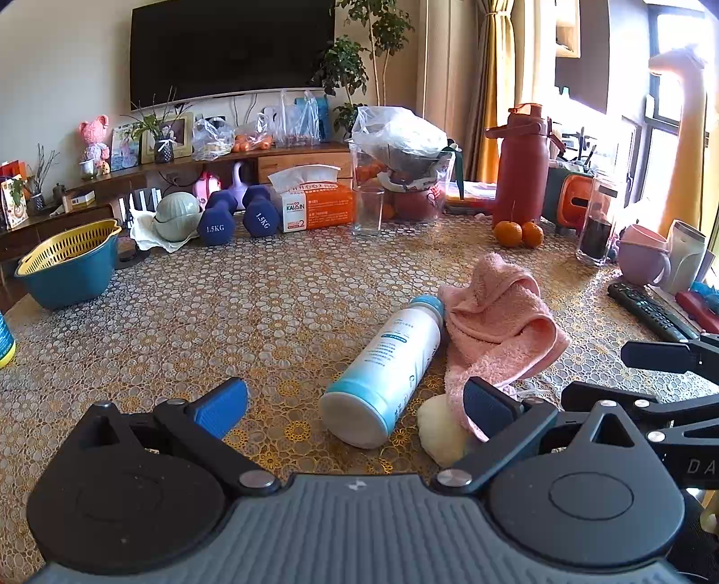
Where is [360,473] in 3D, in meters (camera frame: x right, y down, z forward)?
(0.003, 0.117, 0.205)

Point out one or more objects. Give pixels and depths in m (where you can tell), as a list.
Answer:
- yellow strainer (67, 265): 0.307 m
- glass (368, 210)
- red flask (523, 166): 0.529 m
- white bottle (386, 366): 0.223 m
- tissue box (315, 202): 0.553 m
- patterned table (225, 323): 0.342 m

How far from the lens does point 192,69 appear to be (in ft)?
4.48

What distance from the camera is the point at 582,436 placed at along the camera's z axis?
0.214ft

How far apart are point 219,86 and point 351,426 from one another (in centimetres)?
193.3

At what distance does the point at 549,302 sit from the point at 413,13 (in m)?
1.87

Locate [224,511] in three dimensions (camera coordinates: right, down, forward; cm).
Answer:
(-2.4, 3.8, 4.8)

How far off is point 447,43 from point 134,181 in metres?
1.86

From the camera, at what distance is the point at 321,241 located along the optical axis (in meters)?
0.53

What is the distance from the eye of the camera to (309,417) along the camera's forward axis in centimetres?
24.5

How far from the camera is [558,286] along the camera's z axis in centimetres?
43.6

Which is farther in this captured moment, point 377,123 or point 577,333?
point 377,123

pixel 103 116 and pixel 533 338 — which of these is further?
pixel 103 116

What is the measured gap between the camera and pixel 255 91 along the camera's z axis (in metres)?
1.58

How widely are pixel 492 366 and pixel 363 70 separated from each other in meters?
1.82

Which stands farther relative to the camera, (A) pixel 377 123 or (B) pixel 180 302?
(A) pixel 377 123

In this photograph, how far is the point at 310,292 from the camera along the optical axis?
40.0 centimetres

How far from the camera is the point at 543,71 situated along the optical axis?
1277 mm
